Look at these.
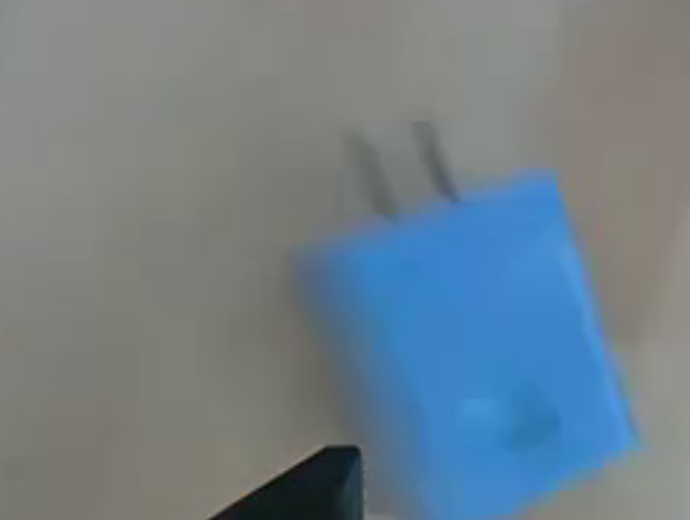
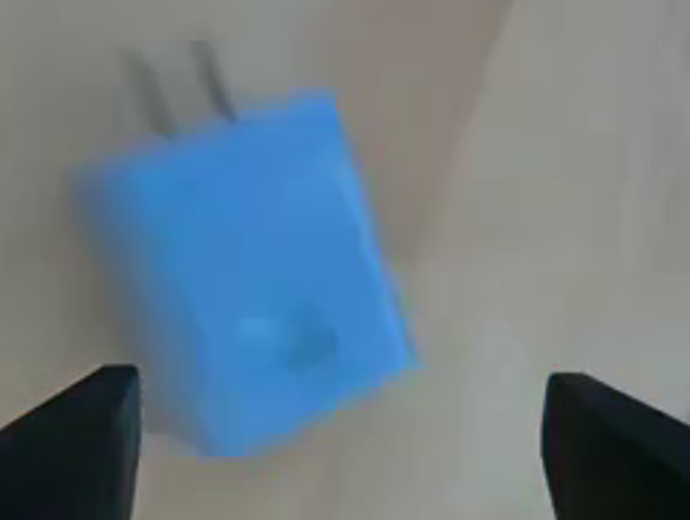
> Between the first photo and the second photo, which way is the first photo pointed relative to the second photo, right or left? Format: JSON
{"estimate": "left"}
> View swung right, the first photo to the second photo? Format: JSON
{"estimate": "yes"}
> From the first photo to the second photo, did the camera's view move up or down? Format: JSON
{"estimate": "down"}
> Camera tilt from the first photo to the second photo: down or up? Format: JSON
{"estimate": "down"}
